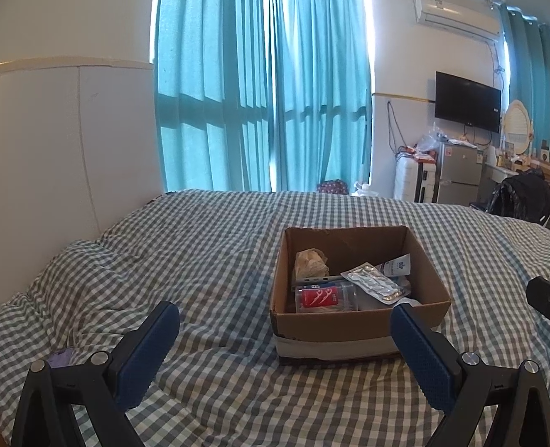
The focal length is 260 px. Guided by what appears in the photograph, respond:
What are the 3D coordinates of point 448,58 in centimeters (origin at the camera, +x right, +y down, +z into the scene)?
(153.1, -150.9, 153.5)

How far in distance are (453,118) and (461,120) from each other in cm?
8.6

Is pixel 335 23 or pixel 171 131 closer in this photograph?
pixel 171 131

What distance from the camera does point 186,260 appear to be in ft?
1.698

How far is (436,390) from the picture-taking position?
57 mm

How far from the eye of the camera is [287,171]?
246.0cm

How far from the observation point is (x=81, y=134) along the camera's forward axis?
1.654ft

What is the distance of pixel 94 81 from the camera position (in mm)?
497

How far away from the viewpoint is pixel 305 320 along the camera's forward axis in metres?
0.256

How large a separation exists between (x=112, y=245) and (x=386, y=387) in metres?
0.647

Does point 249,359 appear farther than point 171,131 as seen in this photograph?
No

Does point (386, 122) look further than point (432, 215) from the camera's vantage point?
Yes

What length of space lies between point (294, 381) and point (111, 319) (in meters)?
0.310

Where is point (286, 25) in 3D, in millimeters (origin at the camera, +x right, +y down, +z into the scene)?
(93, -1894, 1915)

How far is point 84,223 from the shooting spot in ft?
1.808

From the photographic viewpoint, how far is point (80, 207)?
0.535 meters

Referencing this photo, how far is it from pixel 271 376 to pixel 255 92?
193.9 cm

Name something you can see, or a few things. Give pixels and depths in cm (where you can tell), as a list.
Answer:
- white tube (397,266): 36.2 cm
- silver blister pack (374,282): 34.5 cm
- crumpled beige wad (310,262): 40.2 cm
- open cardboard box (331,326): 25.6 cm
- red label (320,297): 33.8 cm
- white headboard panel (45,146)
